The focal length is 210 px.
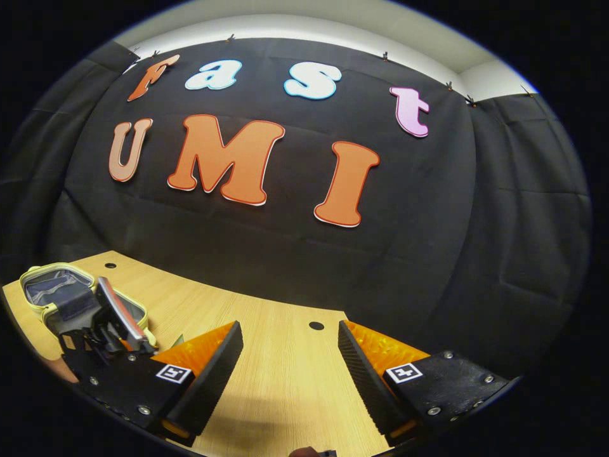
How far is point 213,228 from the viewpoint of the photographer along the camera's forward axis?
0.65 metres

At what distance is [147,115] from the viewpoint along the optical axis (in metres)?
0.54

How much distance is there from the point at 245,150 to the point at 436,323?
1105 millimetres

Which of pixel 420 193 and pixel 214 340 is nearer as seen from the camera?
pixel 214 340

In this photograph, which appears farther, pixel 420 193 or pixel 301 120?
pixel 420 193

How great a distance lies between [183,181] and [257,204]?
29.2cm

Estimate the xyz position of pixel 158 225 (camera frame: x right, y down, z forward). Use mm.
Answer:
(-551, -16, 631)

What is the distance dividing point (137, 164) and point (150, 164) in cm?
8.0

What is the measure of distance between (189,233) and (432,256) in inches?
37.03

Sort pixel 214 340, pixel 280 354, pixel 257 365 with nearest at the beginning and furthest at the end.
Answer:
pixel 214 340, pixel 257 365, pixel 280 354

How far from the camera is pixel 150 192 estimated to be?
0.60m

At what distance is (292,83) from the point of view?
571mm

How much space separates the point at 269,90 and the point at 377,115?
1.326 ft

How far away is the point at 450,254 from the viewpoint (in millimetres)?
713

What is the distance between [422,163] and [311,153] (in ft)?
1.39

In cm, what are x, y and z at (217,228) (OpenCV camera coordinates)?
(-29.5, -0.2, 65.0)

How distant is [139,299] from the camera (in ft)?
1.46

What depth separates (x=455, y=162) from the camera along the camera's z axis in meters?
0.65

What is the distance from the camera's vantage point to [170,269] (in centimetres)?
67.3

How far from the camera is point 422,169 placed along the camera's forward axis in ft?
2.13

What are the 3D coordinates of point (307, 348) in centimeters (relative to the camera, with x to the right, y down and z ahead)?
(1.5, 37.9, 47.9)

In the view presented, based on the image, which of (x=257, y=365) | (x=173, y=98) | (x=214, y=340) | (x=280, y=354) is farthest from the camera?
(x=173, y=98)

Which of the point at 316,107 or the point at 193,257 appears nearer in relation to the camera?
the point at 316,107
